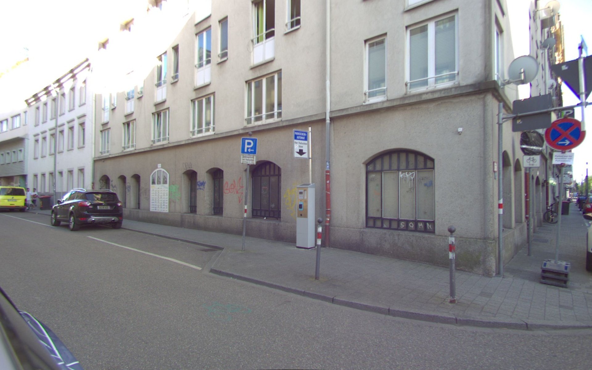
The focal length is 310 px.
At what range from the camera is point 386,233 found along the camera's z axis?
7197 mm

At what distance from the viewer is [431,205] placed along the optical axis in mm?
6851

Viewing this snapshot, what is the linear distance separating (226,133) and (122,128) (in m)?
9.44

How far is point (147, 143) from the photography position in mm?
15047

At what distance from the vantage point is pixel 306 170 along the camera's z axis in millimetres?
8586

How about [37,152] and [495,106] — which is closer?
[495,106]

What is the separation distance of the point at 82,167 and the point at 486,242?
23.6 metres

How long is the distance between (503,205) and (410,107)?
2.70 metres

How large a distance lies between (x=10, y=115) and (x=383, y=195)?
135ft

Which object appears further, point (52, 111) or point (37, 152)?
point (37, 152)

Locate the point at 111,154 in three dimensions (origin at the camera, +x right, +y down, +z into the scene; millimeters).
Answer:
(-10512, -1709, 17965)

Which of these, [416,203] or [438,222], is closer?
[438,222]

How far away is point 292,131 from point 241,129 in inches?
85.4

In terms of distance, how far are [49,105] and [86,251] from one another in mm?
24826

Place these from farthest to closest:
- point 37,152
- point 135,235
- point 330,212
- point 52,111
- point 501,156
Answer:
point 37,152 → point 52,111 → point 135,235 → point 330,212 → point 501,156

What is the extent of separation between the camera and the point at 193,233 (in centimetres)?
1148

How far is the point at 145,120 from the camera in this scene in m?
15.3

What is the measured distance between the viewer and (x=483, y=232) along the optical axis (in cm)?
596

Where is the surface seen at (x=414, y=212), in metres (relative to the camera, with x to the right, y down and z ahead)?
(2.83, 0.64, 7.07)

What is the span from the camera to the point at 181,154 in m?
13.1

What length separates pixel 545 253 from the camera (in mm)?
7901

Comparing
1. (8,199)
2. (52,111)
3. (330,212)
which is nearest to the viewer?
(330,212)

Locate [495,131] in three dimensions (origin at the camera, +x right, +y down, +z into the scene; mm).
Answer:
(3944, -993, 5959)
